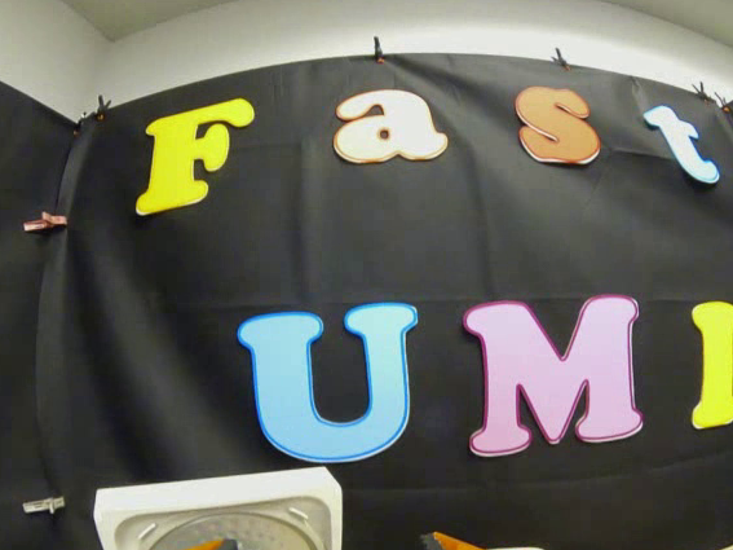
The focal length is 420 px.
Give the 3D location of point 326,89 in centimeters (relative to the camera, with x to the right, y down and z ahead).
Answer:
(-8.2, -51.5, 91.3)

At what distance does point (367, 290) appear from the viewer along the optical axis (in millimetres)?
758

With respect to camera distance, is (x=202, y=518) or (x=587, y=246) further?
(x=587, y=246)

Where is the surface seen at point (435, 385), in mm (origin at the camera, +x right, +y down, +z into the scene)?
(124, 215, 697)

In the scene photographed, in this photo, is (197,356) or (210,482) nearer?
(210,482)

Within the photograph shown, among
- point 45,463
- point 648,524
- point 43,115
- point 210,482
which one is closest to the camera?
point 210,482

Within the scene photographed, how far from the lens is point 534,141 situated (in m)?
0.822

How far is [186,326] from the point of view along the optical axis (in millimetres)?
762

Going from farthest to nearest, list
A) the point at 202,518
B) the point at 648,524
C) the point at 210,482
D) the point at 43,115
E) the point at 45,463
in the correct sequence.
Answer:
the point at 43,115 > the point at 45,463 > the point at 648,524 > the point at 210,482 > the point at 202,518

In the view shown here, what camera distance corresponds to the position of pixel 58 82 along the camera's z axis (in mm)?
922

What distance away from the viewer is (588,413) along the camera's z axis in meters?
0.652

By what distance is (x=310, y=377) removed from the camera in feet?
2.351

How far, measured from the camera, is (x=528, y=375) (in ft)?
2.246

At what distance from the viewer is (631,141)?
0.801m

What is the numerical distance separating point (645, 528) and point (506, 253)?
717mm

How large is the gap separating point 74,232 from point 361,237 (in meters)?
0.695

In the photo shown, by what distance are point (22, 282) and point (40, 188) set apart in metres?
0.290

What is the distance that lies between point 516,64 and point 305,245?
0.770m

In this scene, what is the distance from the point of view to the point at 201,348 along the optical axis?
0.747 meters

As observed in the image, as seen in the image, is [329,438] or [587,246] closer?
[329,438]

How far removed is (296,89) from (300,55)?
17.3 cm

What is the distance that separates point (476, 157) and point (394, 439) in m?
0.655

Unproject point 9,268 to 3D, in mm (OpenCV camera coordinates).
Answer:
(-777, -65, 669)
